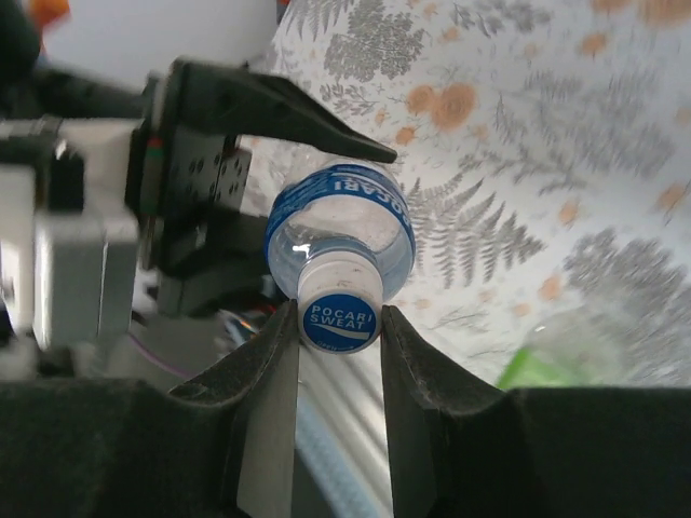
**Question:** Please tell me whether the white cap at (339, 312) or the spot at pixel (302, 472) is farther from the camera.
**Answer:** The spot at pixel (302, 472).

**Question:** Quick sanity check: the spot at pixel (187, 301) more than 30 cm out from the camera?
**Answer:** No.

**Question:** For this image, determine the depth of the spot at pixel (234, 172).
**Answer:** 23.2 cm.

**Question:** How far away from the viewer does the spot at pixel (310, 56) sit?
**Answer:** 56.6 cm.

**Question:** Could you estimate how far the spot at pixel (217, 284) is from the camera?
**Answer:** 20.0 cm.

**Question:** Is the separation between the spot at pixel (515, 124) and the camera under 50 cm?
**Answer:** Yes.

